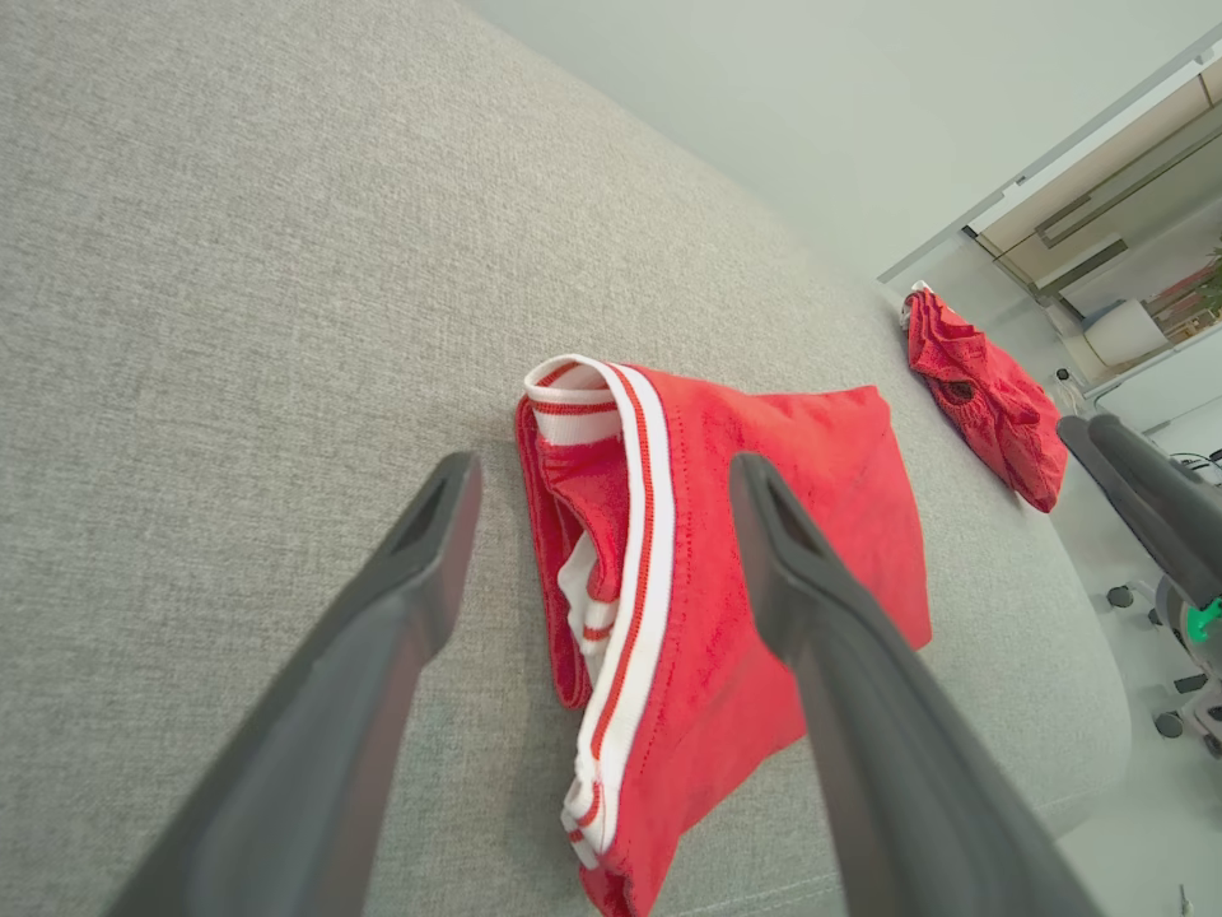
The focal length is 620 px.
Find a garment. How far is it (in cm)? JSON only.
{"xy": [988, 392], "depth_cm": 44.3}
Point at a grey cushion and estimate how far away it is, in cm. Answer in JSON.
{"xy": [196, 243], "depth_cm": 16.8}
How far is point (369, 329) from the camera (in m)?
0.189
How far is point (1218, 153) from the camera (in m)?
2.662
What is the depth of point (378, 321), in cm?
19.2
